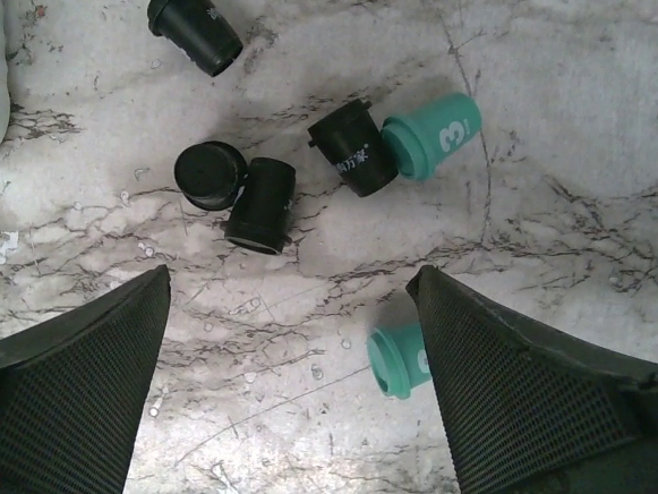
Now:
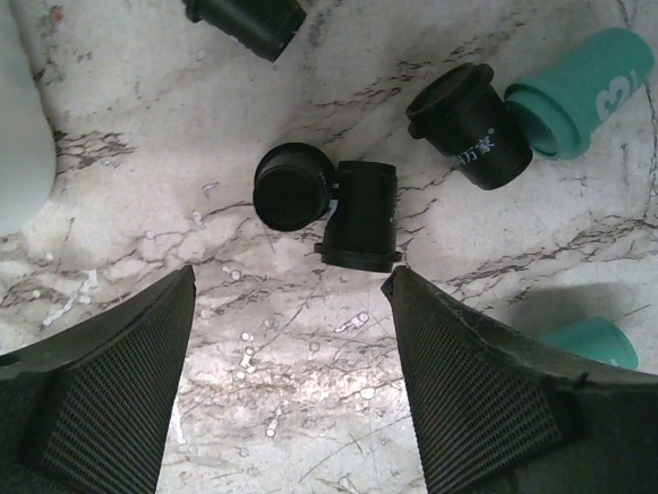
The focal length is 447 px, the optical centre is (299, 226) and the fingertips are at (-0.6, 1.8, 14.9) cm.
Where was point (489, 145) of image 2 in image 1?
[364, 156]
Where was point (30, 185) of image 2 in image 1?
out of view
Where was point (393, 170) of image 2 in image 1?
[293, 171]
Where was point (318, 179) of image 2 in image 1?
[231, 165]
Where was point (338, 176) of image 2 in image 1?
[248, 169]
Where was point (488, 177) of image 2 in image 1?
[363, 184]
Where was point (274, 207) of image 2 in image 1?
[190, 176]
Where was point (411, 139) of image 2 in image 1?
[312, 155]
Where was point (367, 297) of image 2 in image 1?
[261, 284]
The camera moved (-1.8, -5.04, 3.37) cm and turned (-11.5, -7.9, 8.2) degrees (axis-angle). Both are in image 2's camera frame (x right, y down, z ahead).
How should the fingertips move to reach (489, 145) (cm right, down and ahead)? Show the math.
Same point in image 1: (364, 156)
Lens distortion: small
Corrected for the turn = (364, 156) rotated by (11.5, 7.9, -8.2) degrees = (416, 42)
Parallax in y = 42 - 145 = -103 px
Pixels from centre = 42 - 226 = -184 px
Depth = (focal length × move down - pixels from centre × move ahead) / parallax = (447 × (-5.04) - (-184) × 3.37) / (-103) = (-2252.88 - (-620.08)) / (-103) = -1632.8 / (-103) = 15.9 cm
Right of the camera = (x - centre x) × depth / focal length = (489 - 299) × 15.9 / 447 = 6.8 cm
Down from the camera = (y - centre y) × depth / focal length = (145 - 226) × 15.9 / 447 = -2.9 cm
Offset = (right, down, depth) - fingertips = (6.8, -2.9, 15.9) - (-0.6, 1.8, 14.9) = (7.4, -4.7, 1.0) cm
Between the fingers? no
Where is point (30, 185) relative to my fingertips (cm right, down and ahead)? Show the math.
Same point in image 1: out of view, so can't triangulate
Depth ≈ 19.4 cm
Right of the camera = (x - centre x) × depth / focal length = (30 - 299) × 19.4 / 447 = -11.7 cm
Down from the camera = (y - centre y) × depth / focal length = (185 - 226) × 19.4 / 447 = -1.8 cm
Offset = (right, down, depth) - fingertips = (-11.7, -1.8, 19.4) - (-0.6, 1.8, 14.9) = (-11.1, -3.6, 4.5) cm
Between the fingers? no
